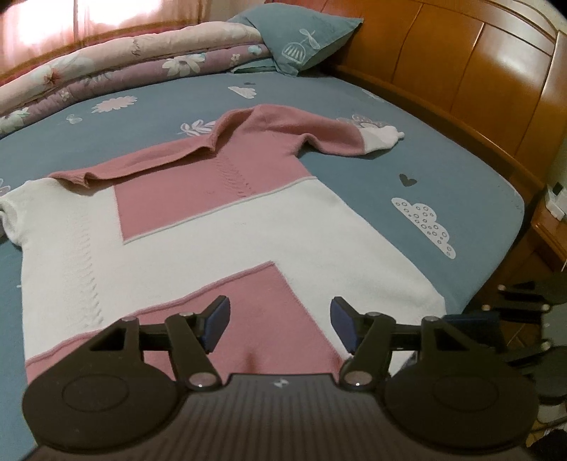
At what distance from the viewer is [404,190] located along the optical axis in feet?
1.352

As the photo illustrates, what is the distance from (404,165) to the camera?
473mm

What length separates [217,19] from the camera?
174.9 centimetres

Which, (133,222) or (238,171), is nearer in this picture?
(133,222)

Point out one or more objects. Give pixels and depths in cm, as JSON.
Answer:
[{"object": "wooden headboard", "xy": [478, 71], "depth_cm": 50.2}, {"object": "blue bed sheet", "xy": [461, 170], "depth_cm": 51.6}, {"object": "sweater", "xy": [220, 227], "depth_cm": 29.5}]

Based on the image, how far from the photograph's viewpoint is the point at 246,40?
33.62 inches

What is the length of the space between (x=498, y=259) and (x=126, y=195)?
1.922ft

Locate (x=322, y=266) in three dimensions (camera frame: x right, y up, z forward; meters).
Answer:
(0.043, -0.030, 0.275)

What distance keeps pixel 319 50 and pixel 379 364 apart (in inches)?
42.98

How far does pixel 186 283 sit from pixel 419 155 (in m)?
0.550

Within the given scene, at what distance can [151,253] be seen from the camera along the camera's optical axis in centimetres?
25.8

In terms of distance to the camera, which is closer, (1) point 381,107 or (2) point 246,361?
(2) point 246,361

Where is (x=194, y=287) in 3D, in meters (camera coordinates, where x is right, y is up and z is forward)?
(-0.081, -0.046, 0.238)

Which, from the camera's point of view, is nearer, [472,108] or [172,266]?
[172,266]

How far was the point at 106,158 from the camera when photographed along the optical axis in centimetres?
38.4

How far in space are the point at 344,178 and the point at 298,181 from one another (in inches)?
3.33

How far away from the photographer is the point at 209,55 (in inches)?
31.71

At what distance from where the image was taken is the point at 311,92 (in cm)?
74.9
